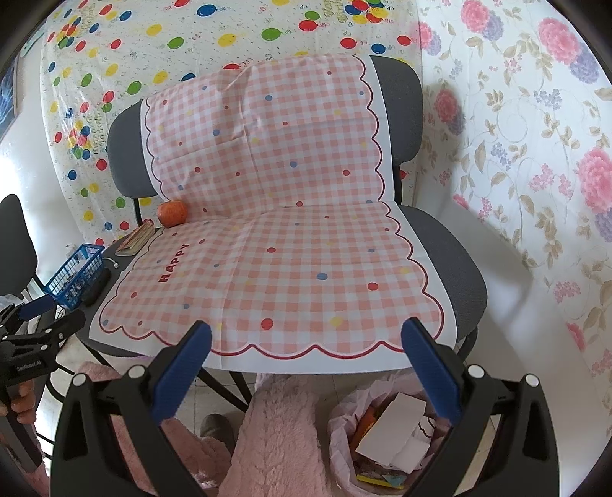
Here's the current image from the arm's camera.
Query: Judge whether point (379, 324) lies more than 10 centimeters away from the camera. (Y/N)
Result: Y
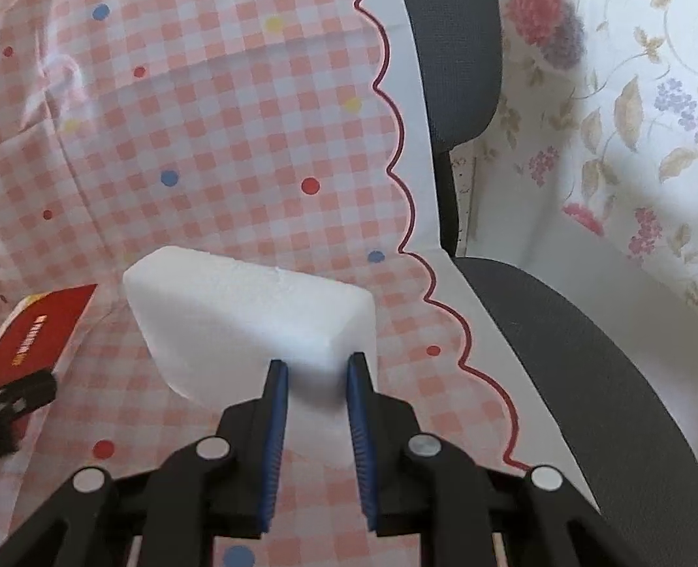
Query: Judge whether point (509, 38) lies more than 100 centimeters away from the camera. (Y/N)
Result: N
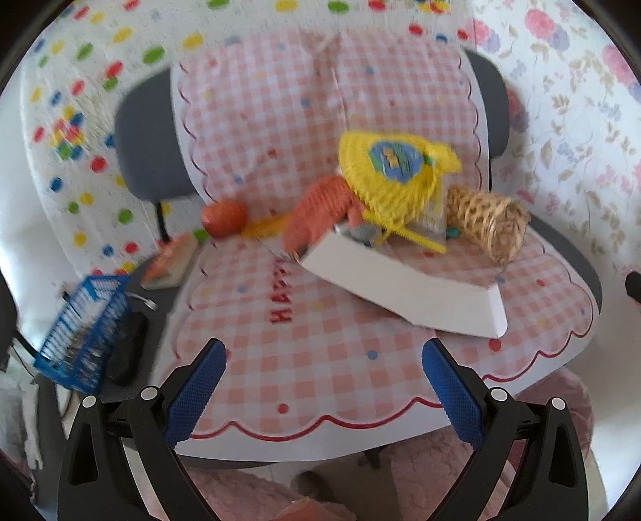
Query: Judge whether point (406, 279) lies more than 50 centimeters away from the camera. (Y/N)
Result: N
